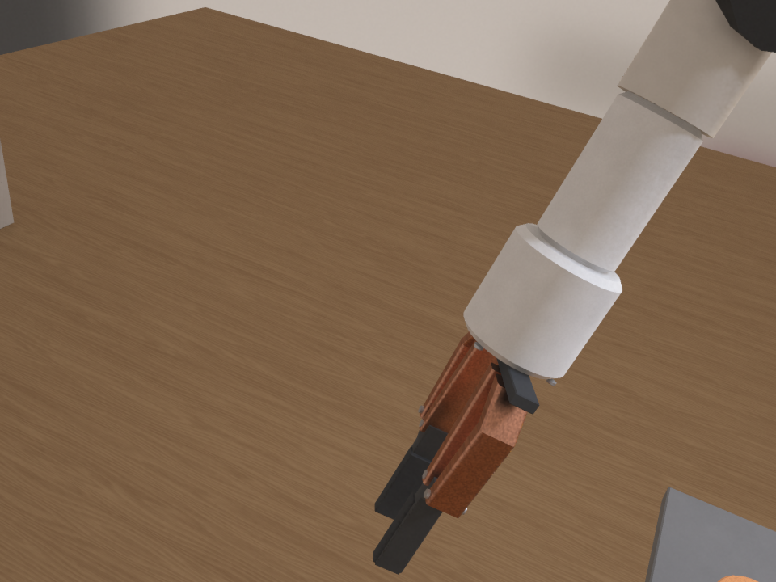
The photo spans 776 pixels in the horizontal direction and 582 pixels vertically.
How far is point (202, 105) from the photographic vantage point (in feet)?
13.875

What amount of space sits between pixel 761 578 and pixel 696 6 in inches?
29.52

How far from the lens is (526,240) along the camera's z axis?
327 mm

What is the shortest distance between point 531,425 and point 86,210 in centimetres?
202.8

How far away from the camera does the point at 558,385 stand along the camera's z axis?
2545mm

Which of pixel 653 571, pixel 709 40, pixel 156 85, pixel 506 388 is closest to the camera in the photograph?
pixel 709 40

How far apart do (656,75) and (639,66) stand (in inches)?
0.41

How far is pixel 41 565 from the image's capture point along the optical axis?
5.642ft

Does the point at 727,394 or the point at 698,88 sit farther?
the point at 727,394

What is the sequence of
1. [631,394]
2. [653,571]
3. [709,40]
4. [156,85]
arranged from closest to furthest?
[709,40], [653,571], [631,394], [156,85]

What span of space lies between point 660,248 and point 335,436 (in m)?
2.073

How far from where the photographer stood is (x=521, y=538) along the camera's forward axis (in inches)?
77.79

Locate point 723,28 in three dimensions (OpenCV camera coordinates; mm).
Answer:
(130, -102, 284)

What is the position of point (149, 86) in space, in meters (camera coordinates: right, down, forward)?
(-1.416, -1.214, 4.358)

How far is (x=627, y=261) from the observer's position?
3.366 metres

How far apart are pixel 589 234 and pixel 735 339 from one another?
2.941m

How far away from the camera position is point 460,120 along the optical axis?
15.117ft

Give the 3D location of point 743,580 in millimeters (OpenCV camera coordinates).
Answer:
(328, 268, 678)

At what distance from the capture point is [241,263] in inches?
114.56

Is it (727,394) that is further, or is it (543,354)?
(727,394)

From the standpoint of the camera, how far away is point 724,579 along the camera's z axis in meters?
0.676

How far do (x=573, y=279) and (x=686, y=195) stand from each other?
4152 mm

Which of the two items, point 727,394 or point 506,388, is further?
point 727,394
